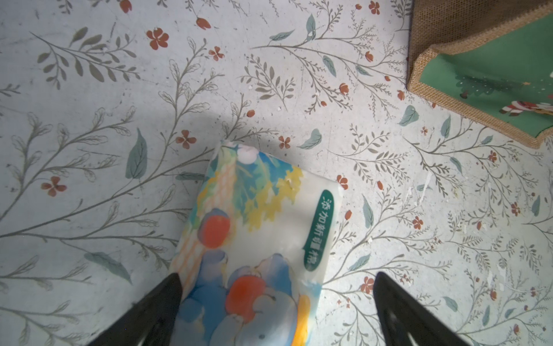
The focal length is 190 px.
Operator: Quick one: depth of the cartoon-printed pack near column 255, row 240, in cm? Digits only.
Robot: 10.7
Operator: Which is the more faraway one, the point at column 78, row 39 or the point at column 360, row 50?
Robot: point at column 360, row 50
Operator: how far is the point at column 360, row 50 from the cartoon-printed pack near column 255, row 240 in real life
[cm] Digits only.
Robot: 21.9
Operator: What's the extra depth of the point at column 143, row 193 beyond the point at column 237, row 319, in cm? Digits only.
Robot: 4.5
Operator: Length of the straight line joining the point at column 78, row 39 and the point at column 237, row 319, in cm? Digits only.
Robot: 20.7
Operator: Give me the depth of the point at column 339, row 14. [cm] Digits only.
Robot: 21.0
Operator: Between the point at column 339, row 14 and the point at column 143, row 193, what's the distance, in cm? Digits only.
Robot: 25.0
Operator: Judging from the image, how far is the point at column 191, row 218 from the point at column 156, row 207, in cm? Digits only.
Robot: 5.9
